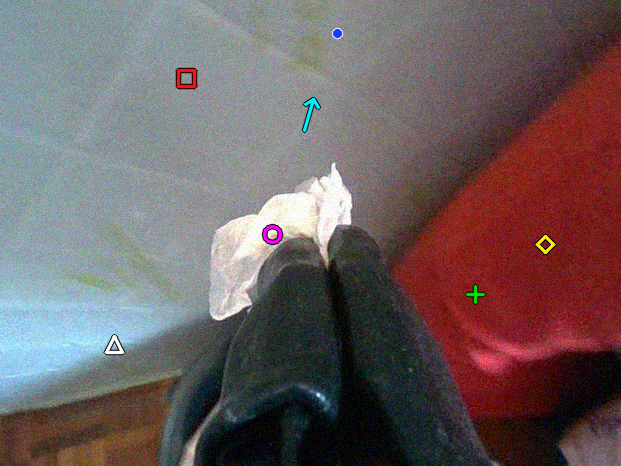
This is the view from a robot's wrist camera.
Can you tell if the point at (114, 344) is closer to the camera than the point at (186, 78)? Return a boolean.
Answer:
false
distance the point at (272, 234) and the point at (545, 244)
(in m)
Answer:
The distance of the point at (272, 234) from the point at (545, 244) is about 0.153 m.
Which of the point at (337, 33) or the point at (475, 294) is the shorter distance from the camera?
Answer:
Comparing how far the point at (337, 33) and the point at (475, 294) are from the camera, the nearer is the point at (337, 33).
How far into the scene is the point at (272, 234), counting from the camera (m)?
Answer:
In this image, the depth of the point at (272, 234) is roughly 0.102 m.
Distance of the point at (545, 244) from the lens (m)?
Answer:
The point at (545, 244) is at a depth of 0.189 m.
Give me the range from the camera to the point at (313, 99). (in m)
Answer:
The point at (313, 99) is at a depth of 0.206 m.
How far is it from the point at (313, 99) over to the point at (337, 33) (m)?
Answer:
The segment joining the point at (313, 99) and the point at (337, 33) has a length of 0.039 m.
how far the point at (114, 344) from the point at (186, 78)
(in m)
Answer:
The point at (114, 344) and the point at (186, 78) sit about 0.462 m from each other.
